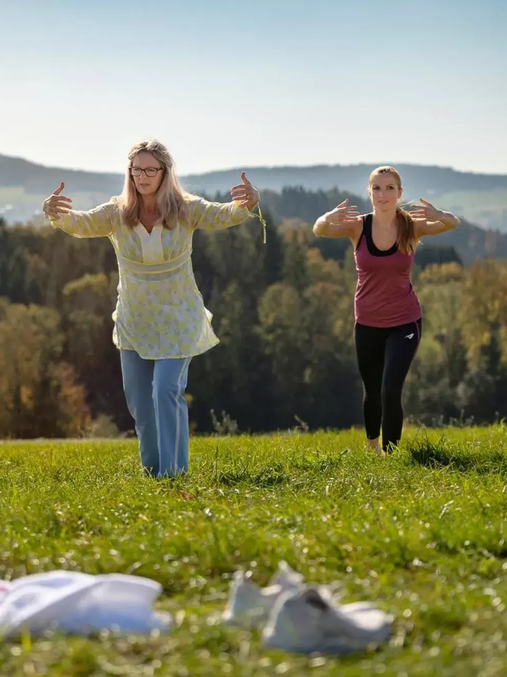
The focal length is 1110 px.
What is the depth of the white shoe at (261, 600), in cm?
438.7
